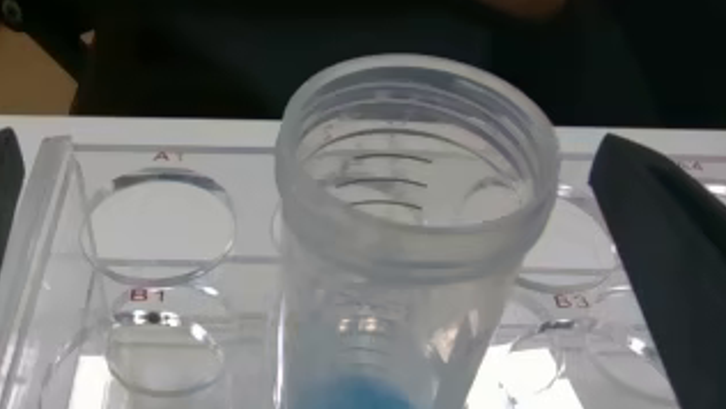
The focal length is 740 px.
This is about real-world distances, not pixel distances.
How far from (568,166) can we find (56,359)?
0.177 meters

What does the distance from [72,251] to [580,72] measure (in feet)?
1.287

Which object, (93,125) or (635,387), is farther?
(93,125)

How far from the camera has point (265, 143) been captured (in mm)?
253

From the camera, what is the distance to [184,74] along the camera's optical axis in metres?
0.461

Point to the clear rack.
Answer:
(102,375)

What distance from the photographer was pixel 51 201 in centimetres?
22.1

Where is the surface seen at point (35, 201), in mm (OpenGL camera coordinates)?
(-102, 1, -220)

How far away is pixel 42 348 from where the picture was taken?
0.183m

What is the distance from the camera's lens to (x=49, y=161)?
23.3 cm

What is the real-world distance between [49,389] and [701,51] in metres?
0.727

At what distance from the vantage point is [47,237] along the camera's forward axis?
0.210 m

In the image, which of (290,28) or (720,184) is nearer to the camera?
(720,184)

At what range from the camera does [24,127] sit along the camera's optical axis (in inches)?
9.60

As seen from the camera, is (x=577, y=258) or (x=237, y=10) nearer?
(x=577, y=258)

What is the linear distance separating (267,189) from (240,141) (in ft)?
0.085

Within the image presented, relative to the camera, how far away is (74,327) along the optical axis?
18.9 cm

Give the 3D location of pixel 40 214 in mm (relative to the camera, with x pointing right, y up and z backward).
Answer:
(-99, -3, -216)
